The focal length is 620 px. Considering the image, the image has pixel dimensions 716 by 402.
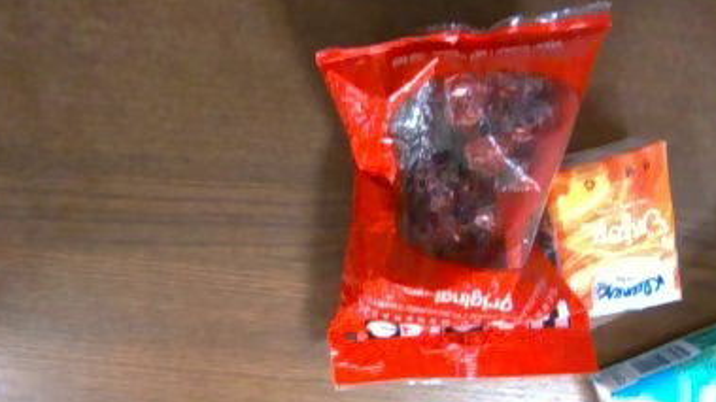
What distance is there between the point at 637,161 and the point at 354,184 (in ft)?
0.39

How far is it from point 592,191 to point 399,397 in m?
0.14

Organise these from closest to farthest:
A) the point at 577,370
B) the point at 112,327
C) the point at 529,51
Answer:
the point at 529,51 < the point at 577,370 < the point at 112,327

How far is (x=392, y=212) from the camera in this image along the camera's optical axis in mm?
260

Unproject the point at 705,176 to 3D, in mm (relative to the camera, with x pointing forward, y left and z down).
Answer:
(305, -165, -11)

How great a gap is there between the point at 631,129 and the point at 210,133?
193mm

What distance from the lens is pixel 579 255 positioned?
0.28 metres

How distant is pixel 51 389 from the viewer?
0.930 ft

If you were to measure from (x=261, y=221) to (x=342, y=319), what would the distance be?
0.06m

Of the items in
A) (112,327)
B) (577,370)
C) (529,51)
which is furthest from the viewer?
(112,327)

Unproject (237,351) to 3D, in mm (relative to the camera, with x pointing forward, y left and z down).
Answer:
(292, 59, 74)

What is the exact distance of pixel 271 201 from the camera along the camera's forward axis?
279 millimetres

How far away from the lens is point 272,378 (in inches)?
11.71

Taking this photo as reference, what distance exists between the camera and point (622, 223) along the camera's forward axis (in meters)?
0.27

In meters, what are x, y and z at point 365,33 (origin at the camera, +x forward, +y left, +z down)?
(0.270, -0.003, -0.072)

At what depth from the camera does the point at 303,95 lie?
0.27 meters

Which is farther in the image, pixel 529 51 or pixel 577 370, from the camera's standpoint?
pixel 577 370

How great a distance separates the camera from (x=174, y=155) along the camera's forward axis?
0.27 metres

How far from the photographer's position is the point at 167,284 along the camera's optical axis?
0.28 metres

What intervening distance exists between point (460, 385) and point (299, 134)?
15.0 cm

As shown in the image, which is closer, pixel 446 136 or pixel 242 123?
pixel 446 136

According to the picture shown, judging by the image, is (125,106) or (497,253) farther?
(125,106)

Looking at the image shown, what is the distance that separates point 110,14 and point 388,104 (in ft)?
0.40
